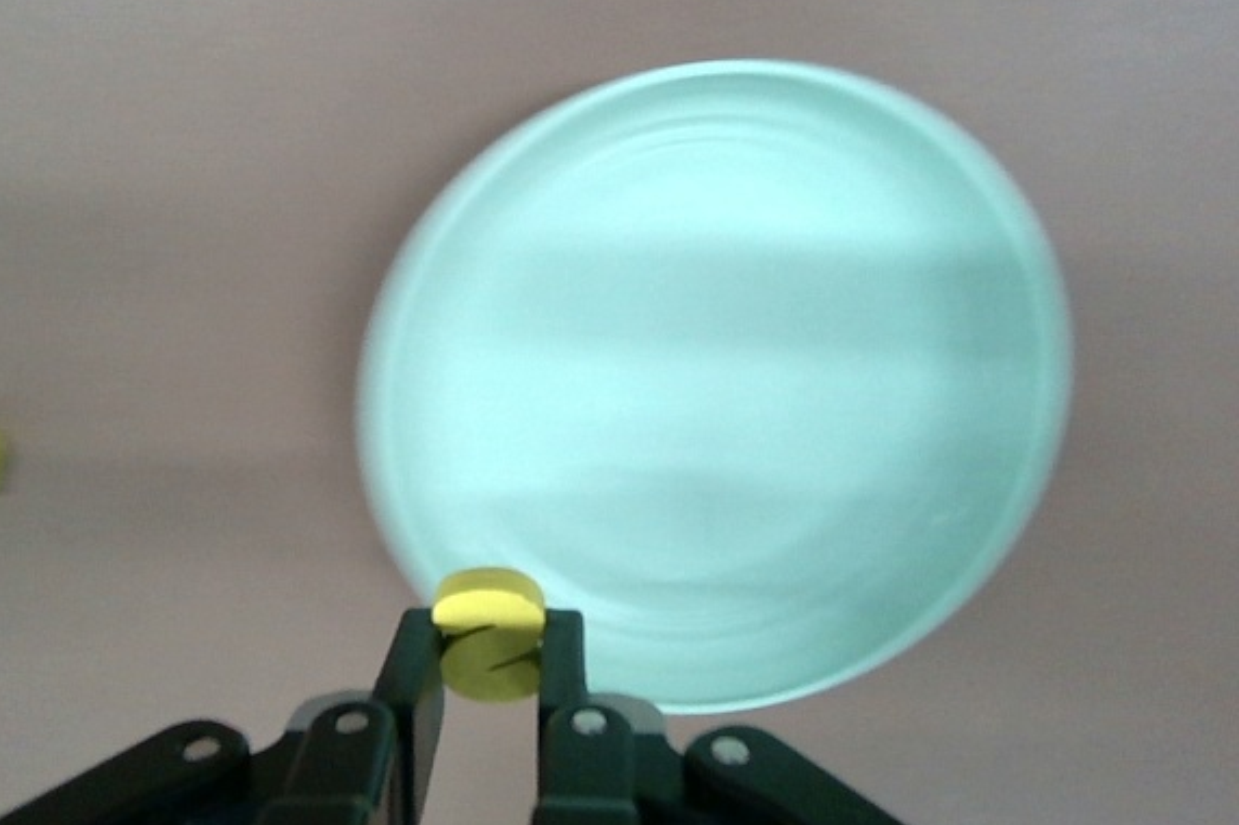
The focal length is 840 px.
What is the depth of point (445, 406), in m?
0.254
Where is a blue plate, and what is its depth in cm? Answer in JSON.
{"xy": [715, 358], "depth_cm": 25.6}
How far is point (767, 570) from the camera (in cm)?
27.8
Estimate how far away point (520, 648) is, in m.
0.152
